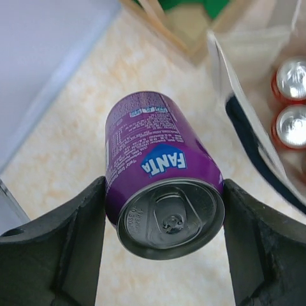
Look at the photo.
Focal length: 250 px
- distance between point (276, 143) and the purple can at (152, 159): 298mm.
- the purple can at (152, 159) distance from viewpoint: 119mm.
- distance camera to point (226, 135): 468mm.
- point (107, 35) camera depth: 580mm.
